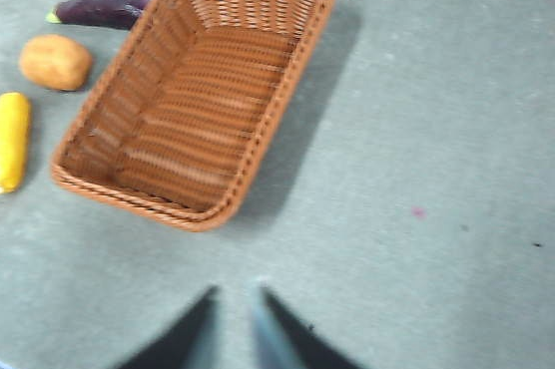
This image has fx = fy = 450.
1. Verify: width of the orange-brown potato at (x=56, y=62) > 0.06 m?
Yes.
2. Depth to the yellow corn at (x=2, y=141), please. Measure in metres.
That's 0.477 m.
3. I'd like the distance from the camera to the purple eggplant at (x=101, y=8). Measure in metres.
Approximately 0.548 m.
4. distance camera the reddish-brown wicker basket at (x=197, y=98)
Measure in metres.
About 0.477 m from the camera.
